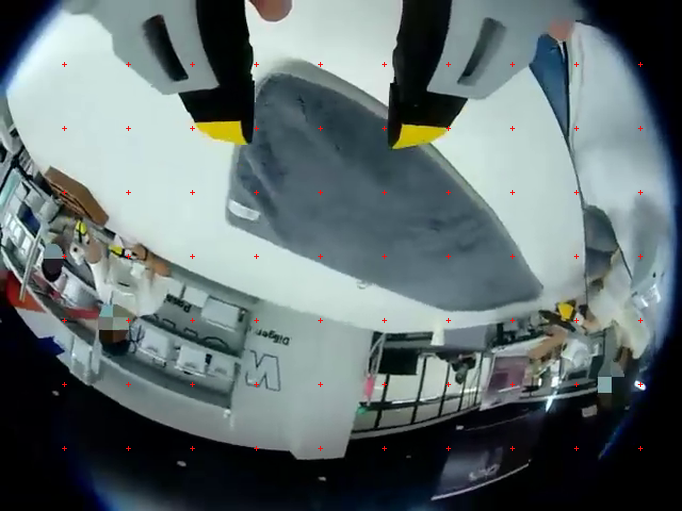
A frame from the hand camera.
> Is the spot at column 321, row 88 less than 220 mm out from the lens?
Yep
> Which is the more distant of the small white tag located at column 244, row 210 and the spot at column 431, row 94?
The small white tag located at column 244, row 210
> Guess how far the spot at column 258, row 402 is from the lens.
2189 mm
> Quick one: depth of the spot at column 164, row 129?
209 mm
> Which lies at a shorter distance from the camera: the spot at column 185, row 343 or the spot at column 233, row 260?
The spot at column 233, row 260
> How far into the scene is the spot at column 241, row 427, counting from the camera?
1954 mm
